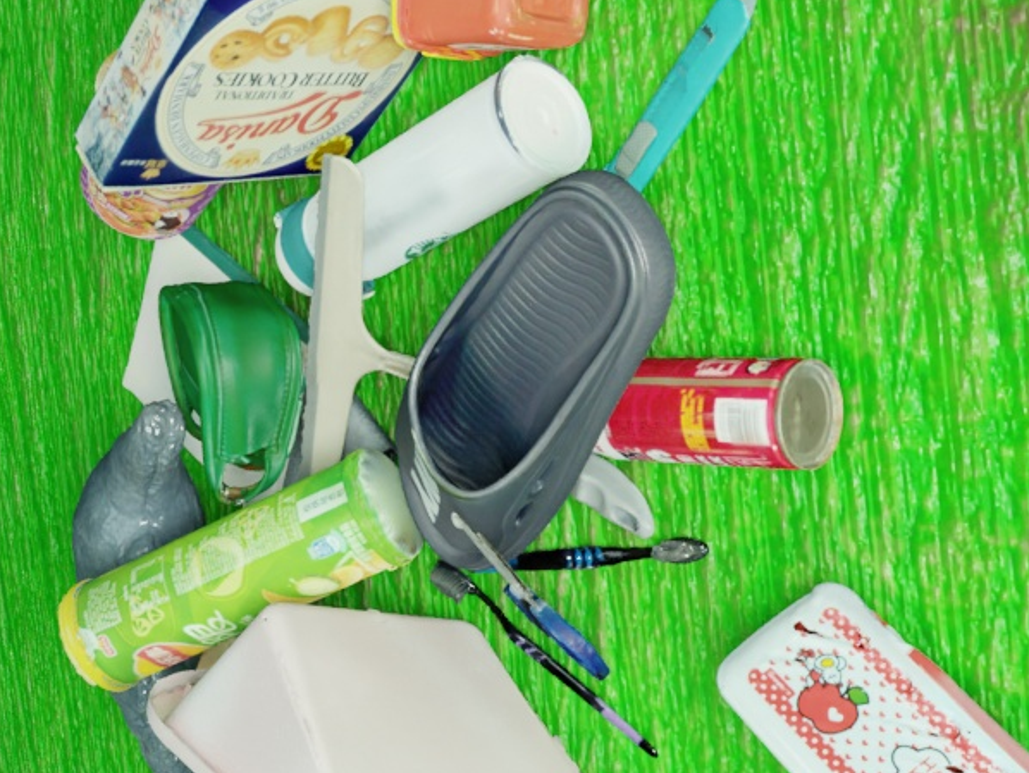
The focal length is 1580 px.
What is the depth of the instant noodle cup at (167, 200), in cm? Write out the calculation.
Edges: (94, 80), (200, 214)
Physical size across the line of sight ≈ 11.4 cm
Size in the image = √((200 - 94)² + (214 - 80)²) = 171 px
Depth = focal length · physical size / size in the image = 1580 · 11.4 / 171 = 105.3 cm
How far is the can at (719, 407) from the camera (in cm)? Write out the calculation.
Edges: (612, 413), (842, 413)
Physical size across the line of sight ≈ 11.4 cm
Size in the image = 842 - 612 = 230 px
Depth = focal length · physical size / size in the image = 1580 · 11.4 / 230 = 78.3 cm
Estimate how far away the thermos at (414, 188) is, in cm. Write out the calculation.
Edges: (279, 270), (579, 93)
Physical size across the line of sight ≈ 20.0 cm
Size in the image = √((579 - 279)² + (270 - 93)²) = 348 px
Depth = focal length · physical size / size in the image = 1580 · 20.0 / 348 = 90.8 cm
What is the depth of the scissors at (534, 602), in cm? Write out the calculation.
Edges: (452, 521), (606, 677)
Physical size across the line of sight ≈ 11.4 cm
Size in the image = √((606 - 452)² + (677 - 521)²) = 219 px
Depth = focal length · physical size / size in the image = 1580 · 11.4 / 219 = 82.2 cm
